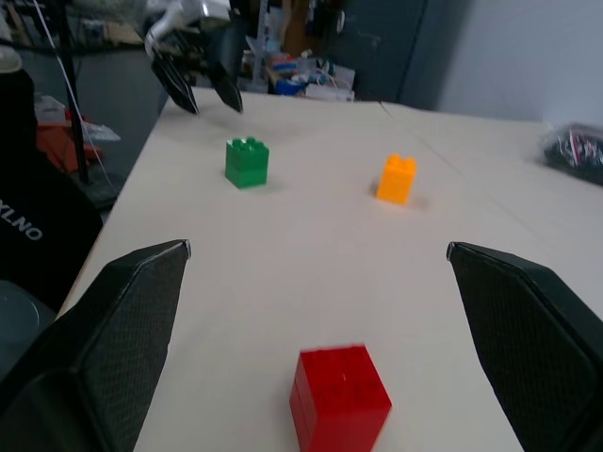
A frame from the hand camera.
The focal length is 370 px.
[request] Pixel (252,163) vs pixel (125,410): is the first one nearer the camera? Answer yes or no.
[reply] No
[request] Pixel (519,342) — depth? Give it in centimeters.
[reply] 7.0 cm
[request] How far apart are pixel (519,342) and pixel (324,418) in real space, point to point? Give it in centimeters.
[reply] 8.8 cm
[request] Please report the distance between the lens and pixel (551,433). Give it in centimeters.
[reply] 6.2 cm
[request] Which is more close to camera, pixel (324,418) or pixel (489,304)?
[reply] Pixel (489,304)
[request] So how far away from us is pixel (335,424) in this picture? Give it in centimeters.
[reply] 14.0 cm
